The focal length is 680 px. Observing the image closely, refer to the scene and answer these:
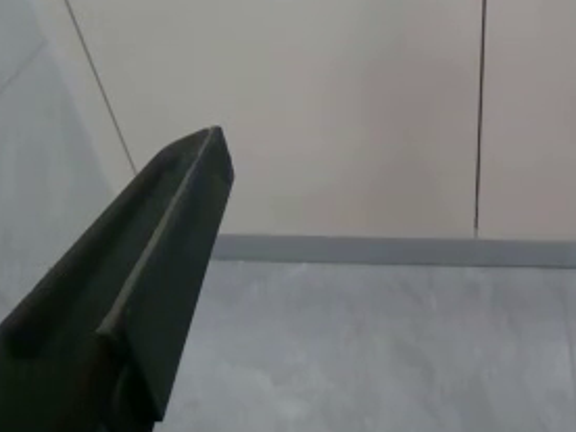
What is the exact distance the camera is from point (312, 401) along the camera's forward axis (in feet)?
2.820

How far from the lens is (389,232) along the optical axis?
861 mm

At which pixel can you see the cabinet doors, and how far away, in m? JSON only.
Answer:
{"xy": [497, 3], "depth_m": 0.594}

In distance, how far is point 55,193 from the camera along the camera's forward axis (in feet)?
2.464

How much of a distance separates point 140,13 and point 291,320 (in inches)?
17.82

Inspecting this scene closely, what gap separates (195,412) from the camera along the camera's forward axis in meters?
0.882

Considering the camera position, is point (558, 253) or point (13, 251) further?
point (558, 253)

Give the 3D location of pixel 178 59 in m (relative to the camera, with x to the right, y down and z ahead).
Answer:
(-0.108, -0.161, 0.716)

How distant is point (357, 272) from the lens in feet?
3.202

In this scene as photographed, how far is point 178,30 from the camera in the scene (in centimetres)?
68.8

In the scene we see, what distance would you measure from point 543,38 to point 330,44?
0.687ft

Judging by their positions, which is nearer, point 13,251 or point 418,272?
point 13,251

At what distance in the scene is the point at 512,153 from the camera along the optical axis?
72.6cm

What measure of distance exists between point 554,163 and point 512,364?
0.895ft

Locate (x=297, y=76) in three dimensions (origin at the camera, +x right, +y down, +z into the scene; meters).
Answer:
(0.011, -0.145, 0.703)

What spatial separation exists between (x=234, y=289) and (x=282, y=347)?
0.407 feet

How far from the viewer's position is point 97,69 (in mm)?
745
